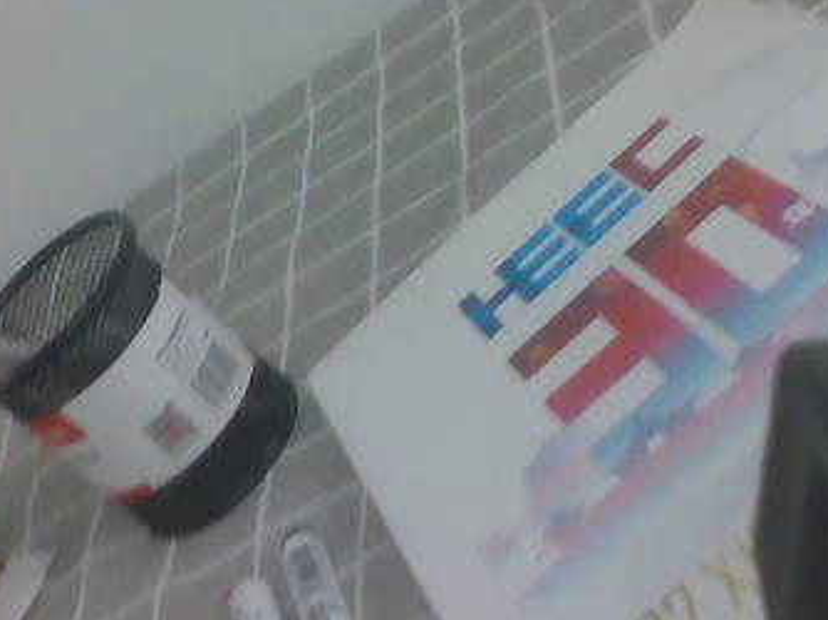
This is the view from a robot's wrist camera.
width (the pen holder) (cm): 7.3
closer to viewer the pen holder vs the HEEC booklet: HEEC booklet
